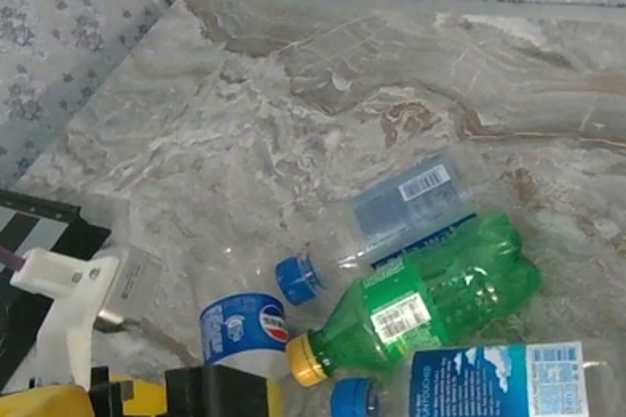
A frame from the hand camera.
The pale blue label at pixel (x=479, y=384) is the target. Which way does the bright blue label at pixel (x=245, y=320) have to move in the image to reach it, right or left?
Right.

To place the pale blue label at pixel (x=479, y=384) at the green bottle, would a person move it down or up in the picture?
Up.

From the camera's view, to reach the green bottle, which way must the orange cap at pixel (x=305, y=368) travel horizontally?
Right.

